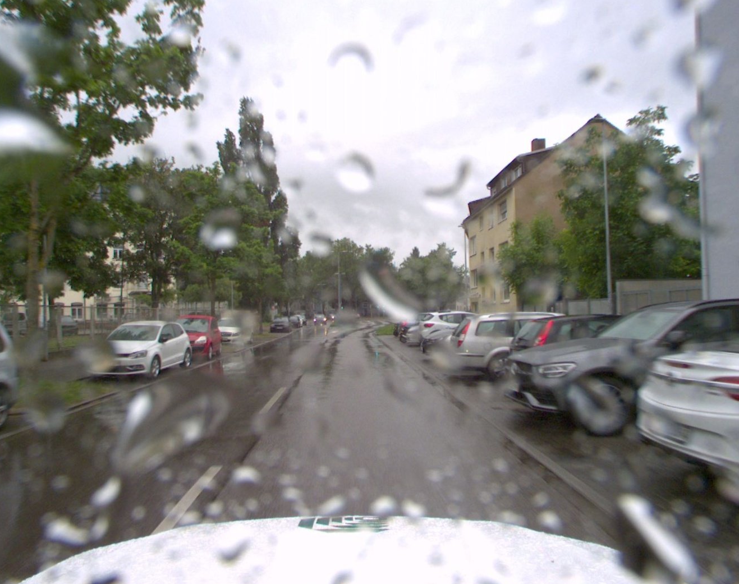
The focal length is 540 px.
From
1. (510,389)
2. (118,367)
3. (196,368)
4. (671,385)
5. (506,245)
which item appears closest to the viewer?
(671,385)

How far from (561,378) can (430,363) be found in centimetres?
925

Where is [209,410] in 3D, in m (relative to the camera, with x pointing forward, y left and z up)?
(8.60, 2.63, -1.90)

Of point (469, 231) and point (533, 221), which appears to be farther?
point (469, 231)

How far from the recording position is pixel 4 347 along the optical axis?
7.57 metres

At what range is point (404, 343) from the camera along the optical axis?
25823 millimetres

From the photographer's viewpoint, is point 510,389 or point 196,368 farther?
point 196,368

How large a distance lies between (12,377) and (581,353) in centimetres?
775

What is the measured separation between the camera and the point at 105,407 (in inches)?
499

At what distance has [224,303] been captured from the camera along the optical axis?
52584 millimetres

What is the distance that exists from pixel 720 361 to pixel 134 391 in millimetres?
12159

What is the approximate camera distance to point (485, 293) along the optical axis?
41993 millimetres

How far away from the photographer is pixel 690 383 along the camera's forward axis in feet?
14.2

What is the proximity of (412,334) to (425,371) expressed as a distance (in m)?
10.3

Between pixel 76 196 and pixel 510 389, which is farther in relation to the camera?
pixel 76 196

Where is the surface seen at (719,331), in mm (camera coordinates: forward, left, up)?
(4223, -2586, -300)

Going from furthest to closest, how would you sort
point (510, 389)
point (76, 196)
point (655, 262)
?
1. point (655, 262)
2. point (76, 196)
3. point (510, 389)

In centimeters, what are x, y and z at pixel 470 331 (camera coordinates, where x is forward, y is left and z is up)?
(1209, -216, -87)

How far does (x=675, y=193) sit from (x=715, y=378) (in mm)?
21376

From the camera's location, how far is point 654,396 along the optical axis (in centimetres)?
471

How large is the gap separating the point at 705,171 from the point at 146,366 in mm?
16324

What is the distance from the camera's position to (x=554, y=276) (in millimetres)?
29513

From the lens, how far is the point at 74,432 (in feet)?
40.1
